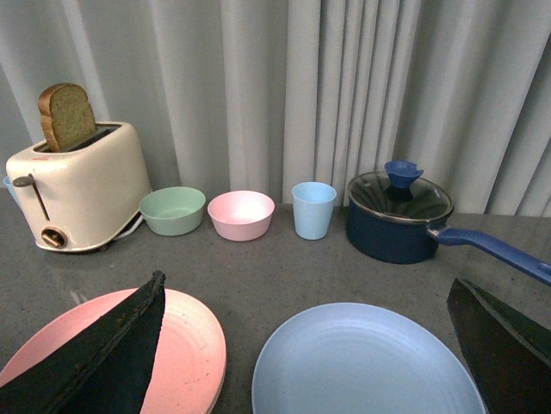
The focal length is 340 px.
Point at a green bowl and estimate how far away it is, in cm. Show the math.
Location: (170, 210)
Endpoints: (140, 211), (202, 211)
Size in pixels = 202 − 140 = 62 px
Actual size ≈ 10.8 cm
Distance = focal length × actual size / size in pixels = 340 × 10.8 / 62 = 59.2 cm
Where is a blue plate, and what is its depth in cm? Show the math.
Location: (349, 358)
Endpoints: (258, 358), (456, 358)
Size in pixels = 456 − 258 = 198 px
Actual size ≈ 21.4 cm
Distance = focal length × actual size / size in pixels = 340 × 21.4 / 198 = 36.7 cm
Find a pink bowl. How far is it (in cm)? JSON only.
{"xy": [239, 215], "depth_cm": 64.5}
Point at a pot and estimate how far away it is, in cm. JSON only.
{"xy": [400, 210], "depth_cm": 52.2}
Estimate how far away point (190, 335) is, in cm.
40.0
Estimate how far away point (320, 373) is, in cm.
37.2
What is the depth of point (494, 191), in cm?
68.8
